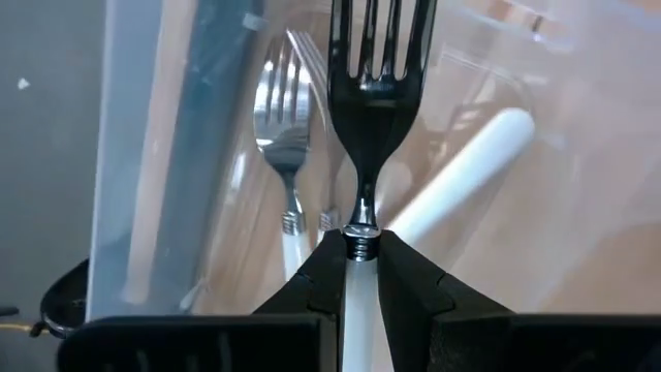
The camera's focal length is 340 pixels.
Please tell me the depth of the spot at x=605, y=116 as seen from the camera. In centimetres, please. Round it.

13 centimetres

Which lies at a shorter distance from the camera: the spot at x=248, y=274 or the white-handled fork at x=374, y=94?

The white-handled fork at x=374, y=94

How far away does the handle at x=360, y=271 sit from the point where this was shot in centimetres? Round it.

10 centimetres

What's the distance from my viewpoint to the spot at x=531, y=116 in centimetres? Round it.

14 centimetres

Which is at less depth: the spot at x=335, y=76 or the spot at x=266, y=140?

The spot at x=335, y=76

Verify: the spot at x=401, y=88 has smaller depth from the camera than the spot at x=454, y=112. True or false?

True

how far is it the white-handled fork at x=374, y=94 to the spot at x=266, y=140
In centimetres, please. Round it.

7 centimetres

